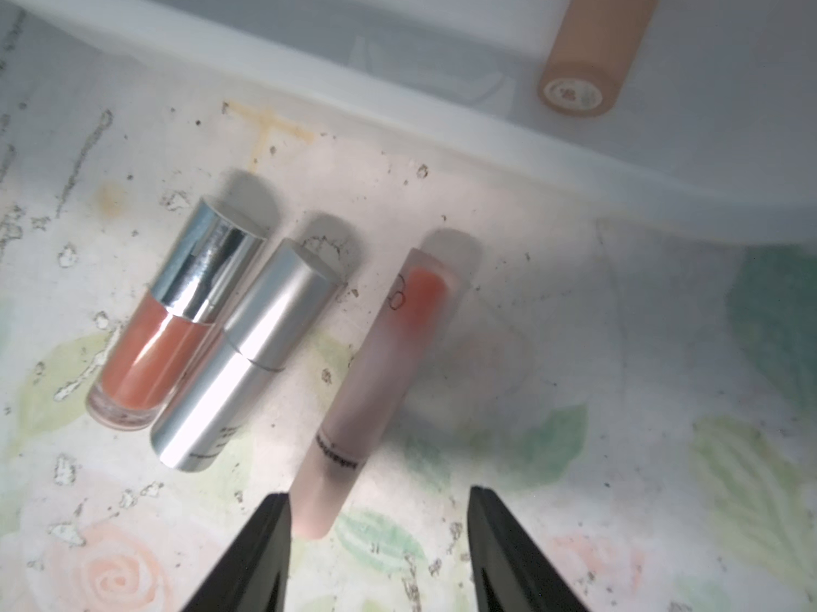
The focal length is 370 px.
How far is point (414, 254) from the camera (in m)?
0.117
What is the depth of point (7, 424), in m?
0.148
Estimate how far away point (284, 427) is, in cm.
13.5
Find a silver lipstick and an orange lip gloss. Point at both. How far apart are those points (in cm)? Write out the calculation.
Silver lipstick: at (239, 354), depth ~ 11.1 cm
Orange lip gloss: at (158, 343), depth ~ 11.5 cm
Difference across the image ~ 2.7 cm
Depth difference = 11.5 - 11.1 = 0.4 cm
Distance = sqrt(difference across the image**2 + depth difference**2) = sqrt(2.7**2 + 0.4**2) = 2.7 cm
